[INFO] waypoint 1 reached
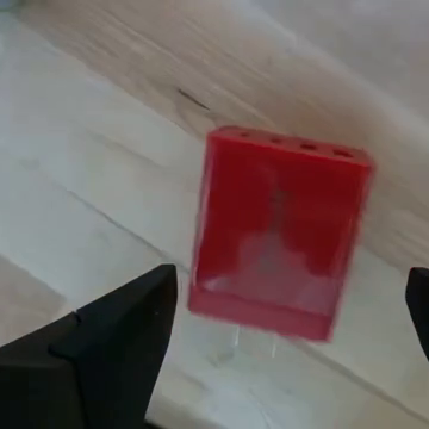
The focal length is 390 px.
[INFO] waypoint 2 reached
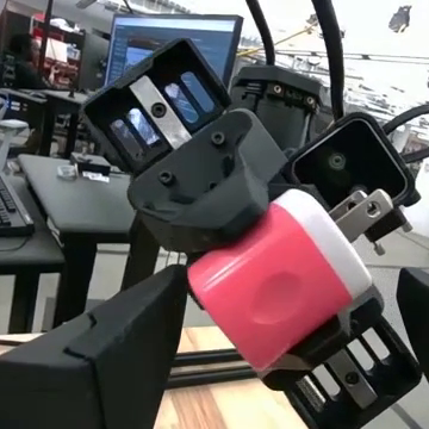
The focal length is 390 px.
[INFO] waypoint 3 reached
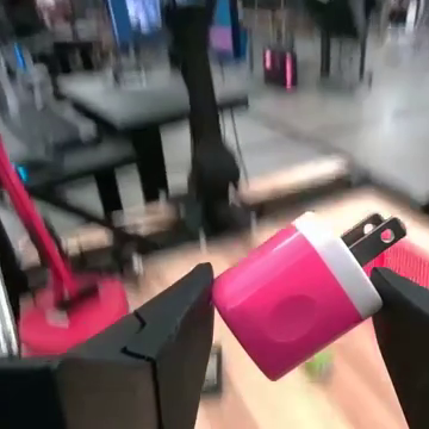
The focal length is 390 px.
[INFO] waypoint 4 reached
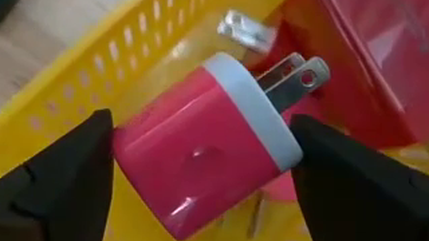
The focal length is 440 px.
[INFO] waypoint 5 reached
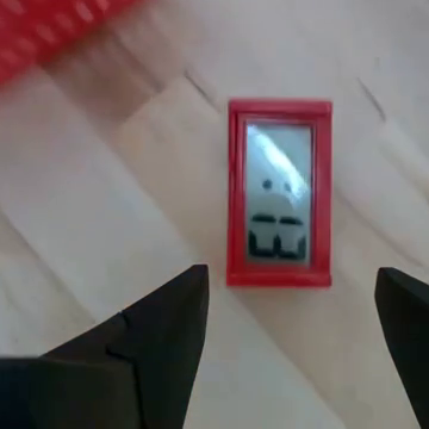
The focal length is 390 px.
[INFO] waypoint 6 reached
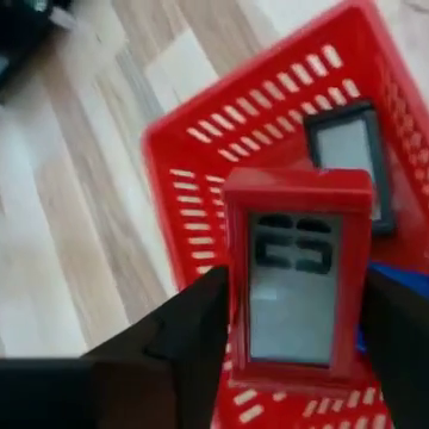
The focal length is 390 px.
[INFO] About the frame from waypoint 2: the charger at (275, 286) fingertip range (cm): 2.5
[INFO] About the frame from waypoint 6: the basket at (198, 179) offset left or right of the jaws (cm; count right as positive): -4.1
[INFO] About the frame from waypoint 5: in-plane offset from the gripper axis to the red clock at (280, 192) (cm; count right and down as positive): (-0.3, -1.6)
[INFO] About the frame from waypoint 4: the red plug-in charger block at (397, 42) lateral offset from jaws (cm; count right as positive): 5.6
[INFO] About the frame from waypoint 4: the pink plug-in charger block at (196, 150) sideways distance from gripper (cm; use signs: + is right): -0.4
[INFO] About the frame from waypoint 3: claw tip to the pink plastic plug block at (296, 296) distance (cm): 1.8
